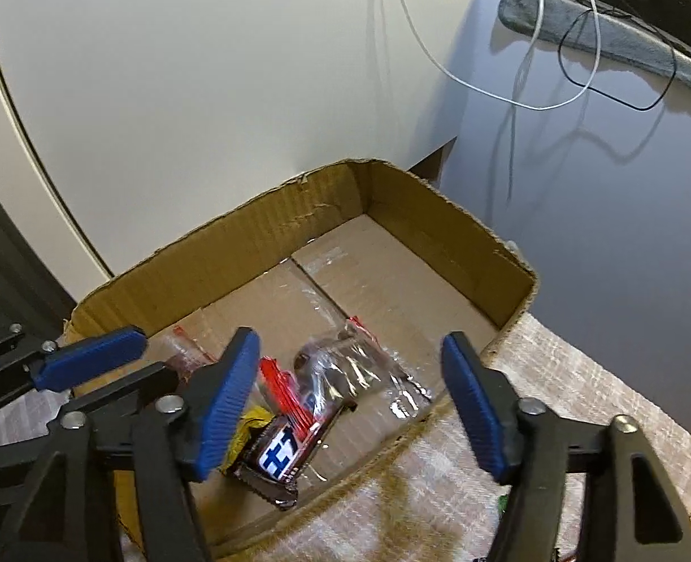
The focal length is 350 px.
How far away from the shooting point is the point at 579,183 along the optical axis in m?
0.494

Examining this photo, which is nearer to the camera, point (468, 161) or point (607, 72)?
point (607, 72)

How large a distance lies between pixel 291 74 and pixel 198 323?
238 mm

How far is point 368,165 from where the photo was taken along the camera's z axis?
0.849 feet

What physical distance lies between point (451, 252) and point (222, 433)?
0.666 feet

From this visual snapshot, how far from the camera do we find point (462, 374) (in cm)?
9.3

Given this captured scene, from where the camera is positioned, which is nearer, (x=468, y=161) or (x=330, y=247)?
(x=330, y=247)

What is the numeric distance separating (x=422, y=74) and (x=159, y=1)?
15.04 inches

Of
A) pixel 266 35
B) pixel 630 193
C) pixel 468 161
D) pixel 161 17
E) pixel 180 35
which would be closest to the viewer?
pixel 161 17

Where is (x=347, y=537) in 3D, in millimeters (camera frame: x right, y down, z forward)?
(1, 147, 159)

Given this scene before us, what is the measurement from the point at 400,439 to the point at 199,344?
15.6 centimetres

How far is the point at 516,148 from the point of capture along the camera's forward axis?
552mm

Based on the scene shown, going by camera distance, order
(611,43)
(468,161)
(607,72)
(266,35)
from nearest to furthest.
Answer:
1. (266,35)
2. (611,43)
3. (607,72)
4. (468,161)

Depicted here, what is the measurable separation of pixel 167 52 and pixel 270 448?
0.270 metres

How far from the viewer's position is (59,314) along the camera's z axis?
0.743ft

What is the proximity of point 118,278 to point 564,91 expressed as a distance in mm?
622

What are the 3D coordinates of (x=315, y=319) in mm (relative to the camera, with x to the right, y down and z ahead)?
(-21, 27, 242)

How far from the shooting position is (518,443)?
0.064m

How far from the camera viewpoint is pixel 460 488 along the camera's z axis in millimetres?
173

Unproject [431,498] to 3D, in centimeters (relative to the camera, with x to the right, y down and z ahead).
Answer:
(4.9, 12.9, 17.1)

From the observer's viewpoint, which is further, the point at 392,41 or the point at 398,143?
the point at 398,143

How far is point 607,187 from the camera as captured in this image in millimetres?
457

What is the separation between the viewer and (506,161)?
58.7 centimetres
